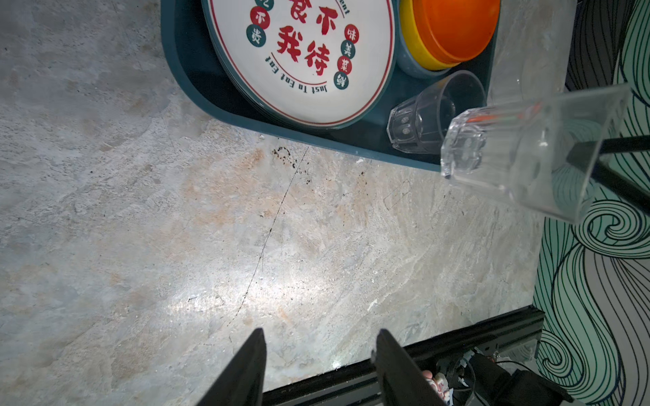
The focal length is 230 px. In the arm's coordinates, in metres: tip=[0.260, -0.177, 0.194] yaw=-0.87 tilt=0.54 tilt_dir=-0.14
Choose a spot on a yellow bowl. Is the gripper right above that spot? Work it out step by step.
Yellow bowl: pixel (423, 57)
Going straight down, the gripper lands at: (251, 238)
Error right in the picture: about 0.190 m
Error up in the picture: about 0.194 m
Picture right, in the arm's axes = (cos(yaw), sin(yaw)) = (cos(-0.87), sin(-0.87)) = (0.645, -0.764)
Picture up, in the arm's axes = (-sin(yaw), cos(yaw)) = (0.764, 0.645)
Move = error right * picture right + error up * picture up = 0.190 * (0.645, -0.764) + 0.194 * (0.764, 0.645) = (0.271, -0.020) m
Target = tip + move = (0.260, -0.177) + (0.271, -0.020) = (0.531, -0.197) m
Length of the move = sqrt(0.271^2 + (-0.020)^2) = 0.272 m
Lined up (within 0.02 m)? 0.272 >= 0.02, so no
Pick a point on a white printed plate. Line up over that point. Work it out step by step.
White printed plate: pixel (305, 54)
Going straight down, the gripper lands at: (251, 238)
Error right in the picture: about 0.057 m
Error up in the picture: about 0.184 m
Picture right, in the arm's axes = (cos(yaw), sin(yaw)) = (cos(-0.87), sin(-0.87)) = (0.645, -0.764)
Picture up, in the arm's axes = (-sin(yaw), cos(yaw)) = (0.764, 0.645)
Move = error right * picture right + error up * picture up = 0.057 * (0.645, -0.764) + 0.184 * (0.764, 0.645) = (0.177, 0.075) m
Target = tip + move = (0.260, -0.177) + (0.177, 0.075) = (0.437, -0.102) m
Length of the move = sqrt(0.177^2 + 0.075^2) = 0.192 m
Lined up already (within 0.02 m)? 0.192 >= 0.02, so no
